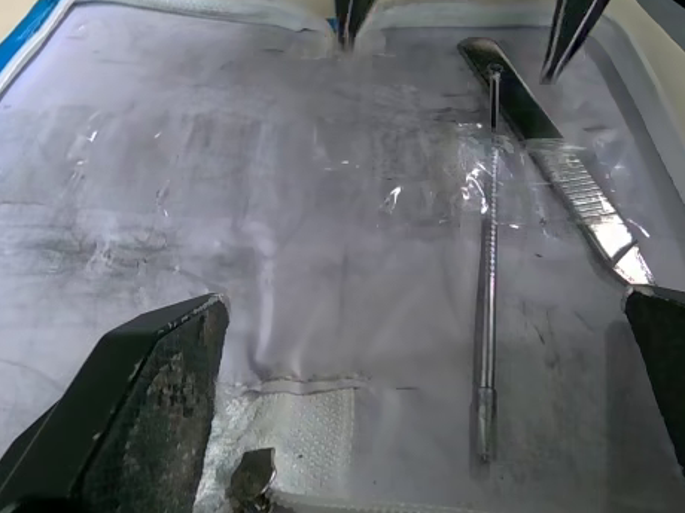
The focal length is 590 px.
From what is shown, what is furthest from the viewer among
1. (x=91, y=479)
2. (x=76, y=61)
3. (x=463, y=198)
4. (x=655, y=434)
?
(x=76, y=61)

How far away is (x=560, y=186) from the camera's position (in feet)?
0.420

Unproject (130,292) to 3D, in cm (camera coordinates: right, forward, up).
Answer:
(-4.1, 11.6, -0.7)

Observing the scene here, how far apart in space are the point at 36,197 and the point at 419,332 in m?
0.088

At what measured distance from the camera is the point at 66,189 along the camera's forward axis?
131mm

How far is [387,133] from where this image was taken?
146 mm

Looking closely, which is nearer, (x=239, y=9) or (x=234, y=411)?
(x=234, y=411)

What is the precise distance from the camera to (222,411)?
9.9cm

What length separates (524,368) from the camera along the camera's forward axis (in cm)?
9.9

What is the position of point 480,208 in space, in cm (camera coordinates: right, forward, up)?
(2.9, 12.5, 1.0)

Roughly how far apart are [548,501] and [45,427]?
0.067m

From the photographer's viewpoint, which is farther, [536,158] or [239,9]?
[239,9]

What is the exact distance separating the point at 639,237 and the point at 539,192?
0.89 inches

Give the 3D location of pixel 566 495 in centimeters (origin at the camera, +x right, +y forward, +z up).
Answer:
(3.3, 8.4, -3.5)

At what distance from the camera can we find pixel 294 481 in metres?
0.090

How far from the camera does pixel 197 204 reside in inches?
5.13

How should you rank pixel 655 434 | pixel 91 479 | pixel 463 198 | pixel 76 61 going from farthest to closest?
pixel 76 61 → pixel 463 198 → pixel 655 434 → pixel 91 479

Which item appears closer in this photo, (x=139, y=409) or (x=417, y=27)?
(x=139, y=409)

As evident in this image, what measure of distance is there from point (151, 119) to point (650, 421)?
126 millimetres

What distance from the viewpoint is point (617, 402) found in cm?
9.3

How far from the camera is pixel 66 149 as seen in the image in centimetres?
14.0

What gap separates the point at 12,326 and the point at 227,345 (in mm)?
41

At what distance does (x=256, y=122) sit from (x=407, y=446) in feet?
0.298
